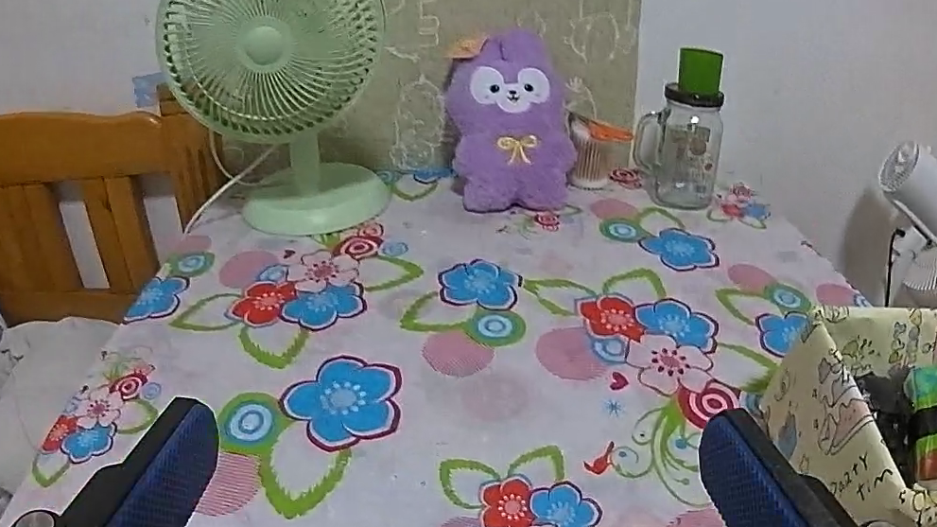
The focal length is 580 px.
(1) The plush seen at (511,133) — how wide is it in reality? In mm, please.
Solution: roughly 130 millimetres
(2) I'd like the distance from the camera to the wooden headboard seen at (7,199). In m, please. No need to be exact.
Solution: The depth is 0.73 metres.
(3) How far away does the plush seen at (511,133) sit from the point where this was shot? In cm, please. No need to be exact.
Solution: Estimated at 65 centimetres.
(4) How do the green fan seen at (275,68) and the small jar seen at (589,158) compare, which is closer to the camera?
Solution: Looks like the green fan.
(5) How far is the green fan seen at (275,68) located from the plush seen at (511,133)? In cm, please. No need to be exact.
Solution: Best guess: 28 centimetres.
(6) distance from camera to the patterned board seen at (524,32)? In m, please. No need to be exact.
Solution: It's about 0.71 metres away.
